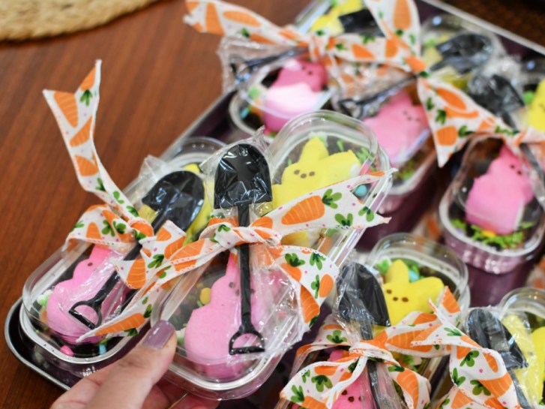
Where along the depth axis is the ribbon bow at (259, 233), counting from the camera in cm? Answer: 56.3 cm
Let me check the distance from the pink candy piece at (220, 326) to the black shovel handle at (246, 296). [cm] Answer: 2.0 cm
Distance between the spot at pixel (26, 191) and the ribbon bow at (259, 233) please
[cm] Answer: 19.2 cm
